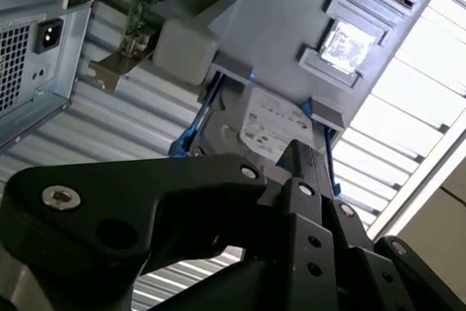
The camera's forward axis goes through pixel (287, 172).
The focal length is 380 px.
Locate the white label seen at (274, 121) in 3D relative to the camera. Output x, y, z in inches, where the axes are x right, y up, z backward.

(-0.4, 1.6, -12.1)

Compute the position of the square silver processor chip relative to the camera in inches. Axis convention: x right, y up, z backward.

(1.9, 4.2, -12.8)

